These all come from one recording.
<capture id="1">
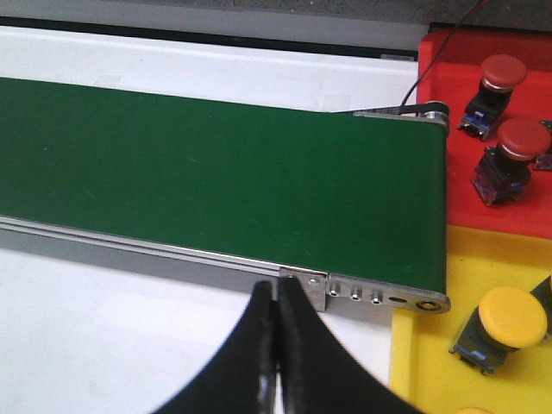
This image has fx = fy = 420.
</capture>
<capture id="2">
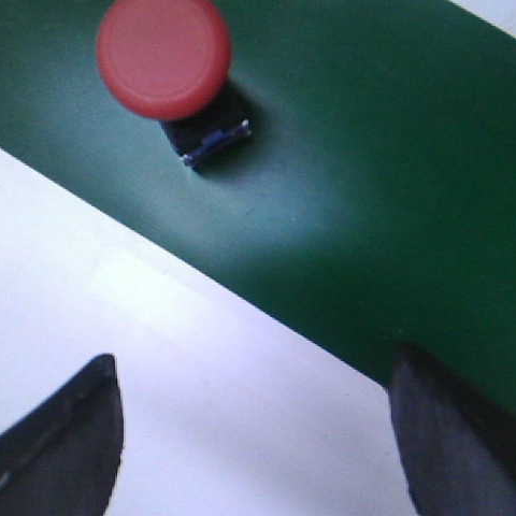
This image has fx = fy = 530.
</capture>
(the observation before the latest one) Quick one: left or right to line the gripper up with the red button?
right
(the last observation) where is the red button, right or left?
left
